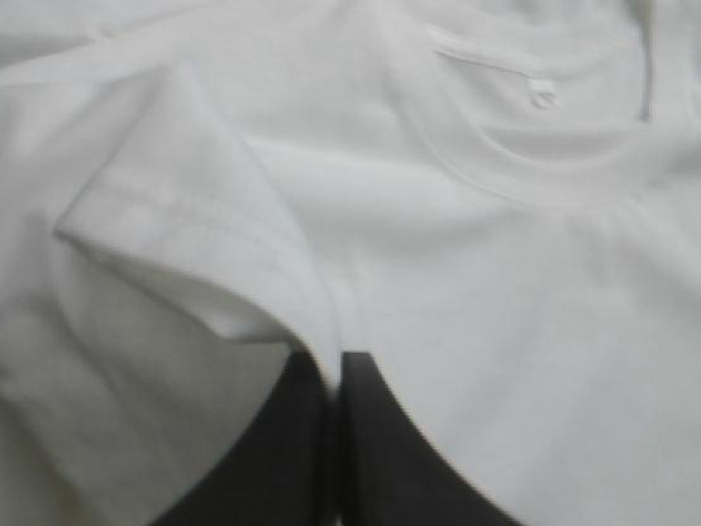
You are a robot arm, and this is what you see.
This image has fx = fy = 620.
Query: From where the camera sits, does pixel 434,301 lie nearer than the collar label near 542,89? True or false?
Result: True.
